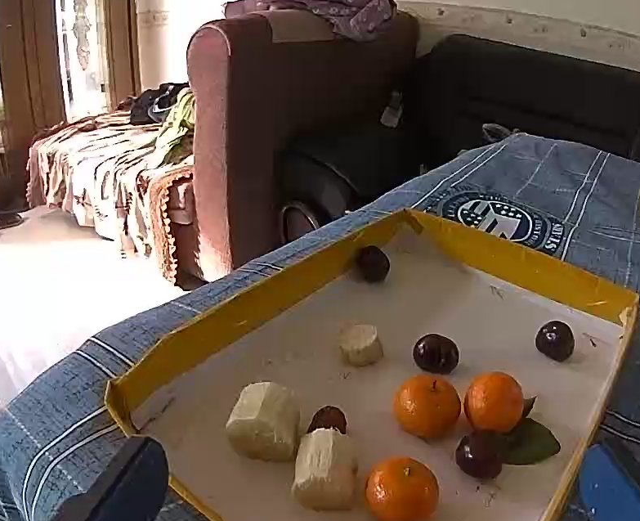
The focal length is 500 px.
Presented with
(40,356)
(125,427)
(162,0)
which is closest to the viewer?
(125,427)

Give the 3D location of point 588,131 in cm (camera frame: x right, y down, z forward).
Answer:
(85.1, -43.2, 141.8)

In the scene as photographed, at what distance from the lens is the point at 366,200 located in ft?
4.673

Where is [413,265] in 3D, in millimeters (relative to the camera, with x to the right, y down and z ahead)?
(80, 4, 431)

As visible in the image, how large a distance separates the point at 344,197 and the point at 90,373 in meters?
1.169

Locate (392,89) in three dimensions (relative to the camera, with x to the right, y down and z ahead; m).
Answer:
(0.256, -0.631, 1.767)

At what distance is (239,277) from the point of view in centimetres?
41.0

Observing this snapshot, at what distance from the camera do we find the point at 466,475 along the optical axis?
0.245 m

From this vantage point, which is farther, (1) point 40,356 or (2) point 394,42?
(2) point 394,42

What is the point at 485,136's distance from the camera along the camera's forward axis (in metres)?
1.546

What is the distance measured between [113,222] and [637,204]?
6.000 ft

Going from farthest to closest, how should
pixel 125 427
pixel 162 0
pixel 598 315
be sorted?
pixel 162 0 → pixel 598 315 → pixel 125 427

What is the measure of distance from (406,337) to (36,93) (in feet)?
9.924

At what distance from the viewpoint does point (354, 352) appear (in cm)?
32.0

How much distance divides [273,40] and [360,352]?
1239 millimetres

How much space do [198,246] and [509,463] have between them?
1.554m

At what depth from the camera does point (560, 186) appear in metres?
0.608

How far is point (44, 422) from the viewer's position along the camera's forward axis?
267 mm

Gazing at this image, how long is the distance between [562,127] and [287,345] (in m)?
1.474

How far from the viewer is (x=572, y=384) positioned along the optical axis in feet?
0.997

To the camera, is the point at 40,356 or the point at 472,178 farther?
the point at 40,356

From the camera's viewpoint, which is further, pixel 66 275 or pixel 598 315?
pixel 66 275

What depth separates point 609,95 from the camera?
4.490 feet
